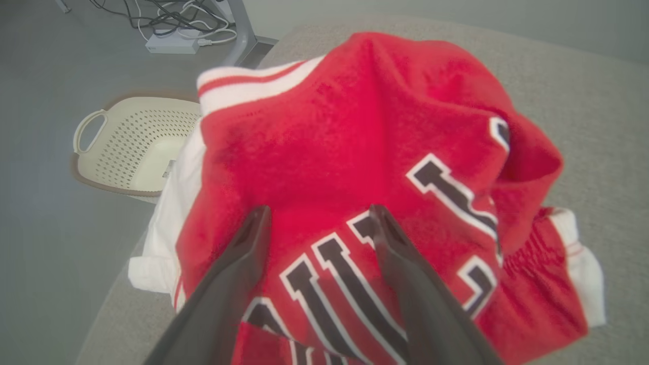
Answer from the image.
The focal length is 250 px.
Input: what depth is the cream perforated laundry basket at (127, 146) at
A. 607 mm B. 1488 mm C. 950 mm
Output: A
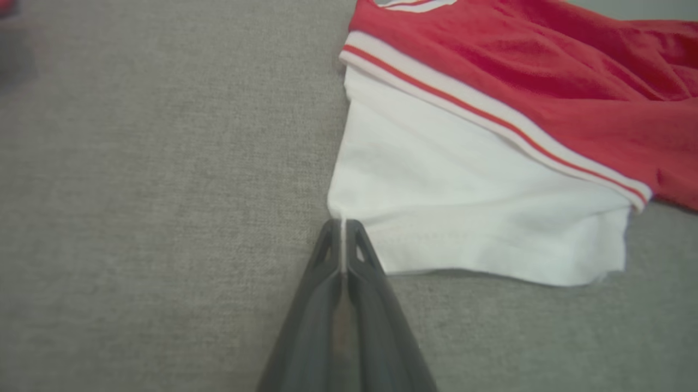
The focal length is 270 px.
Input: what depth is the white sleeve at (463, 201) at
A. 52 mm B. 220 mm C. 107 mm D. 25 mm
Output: C
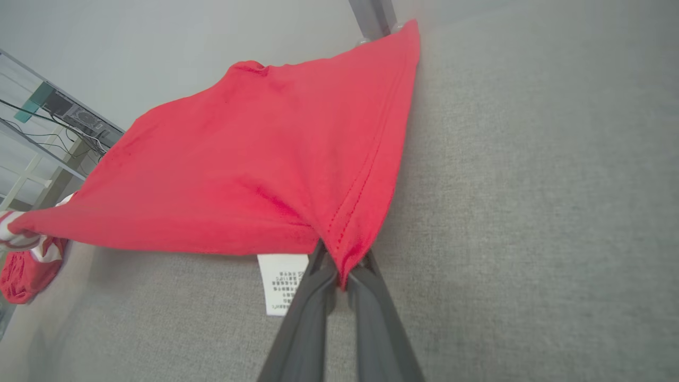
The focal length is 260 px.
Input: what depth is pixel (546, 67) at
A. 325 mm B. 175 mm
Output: B
